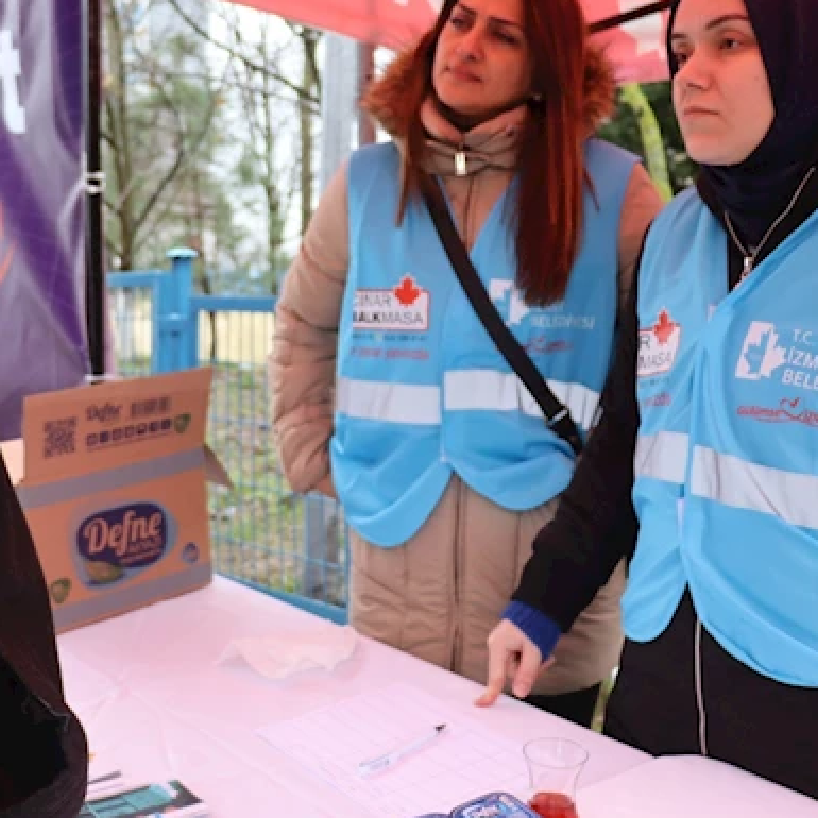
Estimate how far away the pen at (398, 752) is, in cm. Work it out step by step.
Opposite edges: (359, 774), (447, 728)
Real size across the view ≈ 12.6 cm
Size in pixels = √((447 - 359)² + (774 - 728)²) = 99 px
Focal length ≈ 1130 px
Depth = focal length × real size / size in pixels = 1130 × 12.6 / 99 = 143.8 cm
